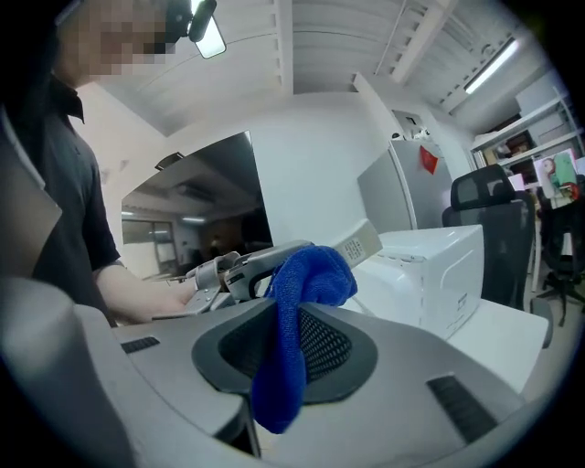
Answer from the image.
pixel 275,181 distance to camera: 122 cm.
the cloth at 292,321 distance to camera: 10 cm.
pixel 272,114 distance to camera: 124 cm.
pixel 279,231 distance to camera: 120 cm.
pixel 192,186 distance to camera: 65 cm.
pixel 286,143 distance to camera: 122 cm.
